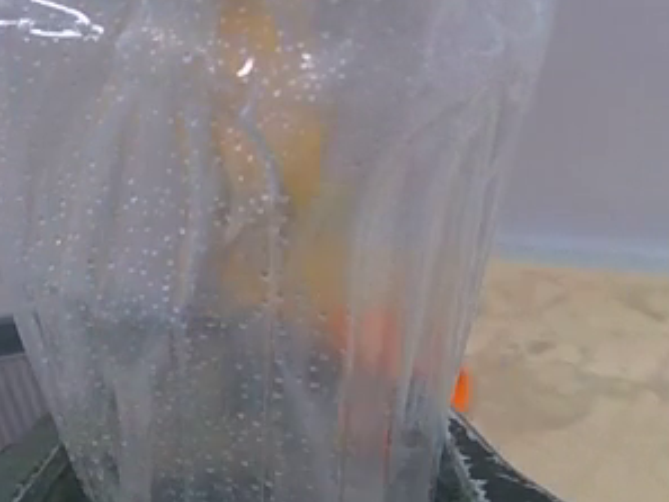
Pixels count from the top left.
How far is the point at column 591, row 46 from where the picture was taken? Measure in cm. Approximately 71.9cm.
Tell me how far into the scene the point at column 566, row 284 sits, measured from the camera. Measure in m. Approximately 0.800m.
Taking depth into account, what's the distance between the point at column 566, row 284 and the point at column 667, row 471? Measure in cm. Approximately 18.9cm.
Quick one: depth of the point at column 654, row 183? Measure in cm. Approximately 78.6cm.
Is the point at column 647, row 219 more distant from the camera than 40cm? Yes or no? Yes.
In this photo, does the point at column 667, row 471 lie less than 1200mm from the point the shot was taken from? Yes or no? Yes.
